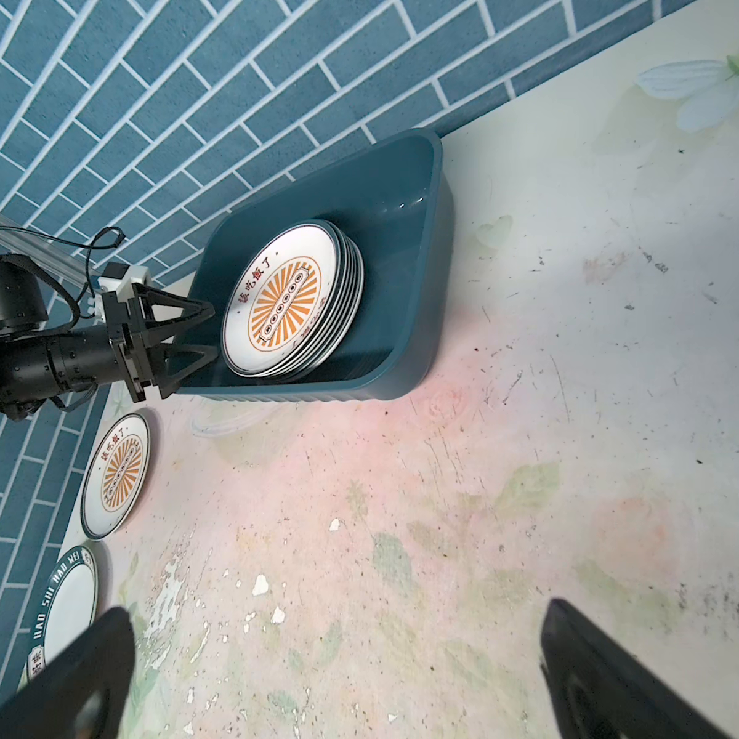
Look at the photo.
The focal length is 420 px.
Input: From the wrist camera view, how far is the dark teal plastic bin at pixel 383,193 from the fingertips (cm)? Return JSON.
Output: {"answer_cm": 44.2}
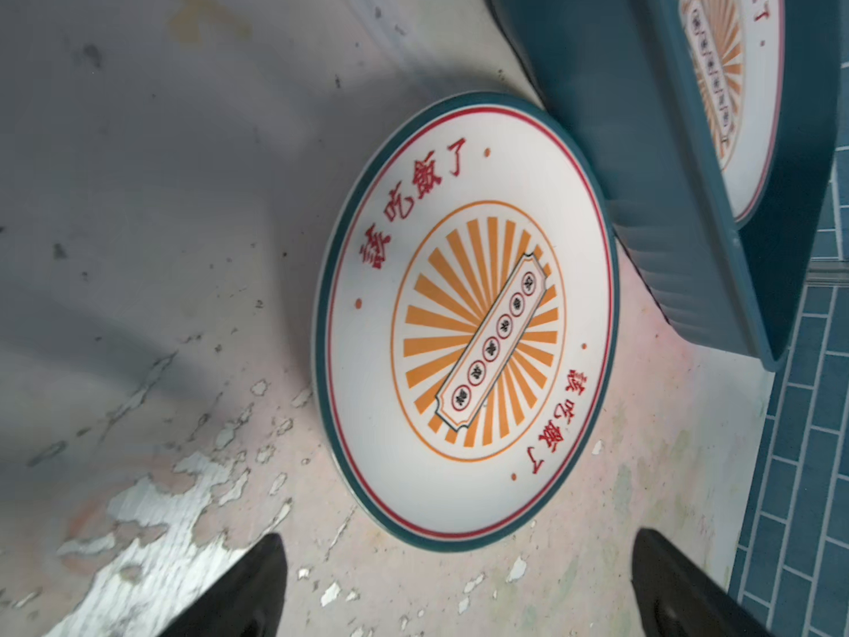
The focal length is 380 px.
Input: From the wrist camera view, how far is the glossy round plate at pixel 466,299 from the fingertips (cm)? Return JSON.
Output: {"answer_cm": 9.8}
